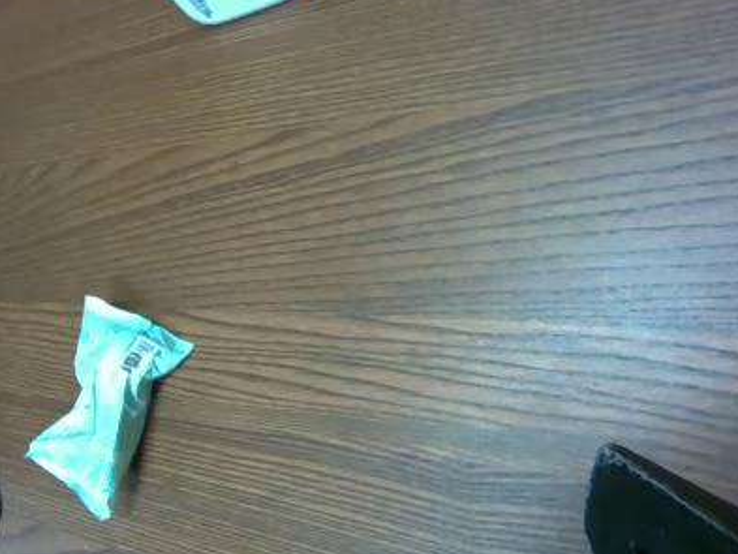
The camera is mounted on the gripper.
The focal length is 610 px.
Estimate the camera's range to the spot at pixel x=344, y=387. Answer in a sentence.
The depth is 35.3 cm.

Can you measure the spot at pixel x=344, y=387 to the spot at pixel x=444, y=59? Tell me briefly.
About 20.0 cm.

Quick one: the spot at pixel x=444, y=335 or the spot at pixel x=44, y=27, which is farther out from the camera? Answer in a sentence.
My answer is the spot at pixel x=44, y=27.

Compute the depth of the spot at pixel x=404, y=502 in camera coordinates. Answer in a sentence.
It's 33.0 cm away.

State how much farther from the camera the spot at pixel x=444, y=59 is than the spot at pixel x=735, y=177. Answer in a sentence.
Depth difference is 6.4 cm.

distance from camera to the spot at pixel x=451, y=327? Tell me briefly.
Close to 33.5 cm.

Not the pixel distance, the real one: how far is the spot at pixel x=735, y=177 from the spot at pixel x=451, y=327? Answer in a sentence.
They're about 14.7 cm apart.

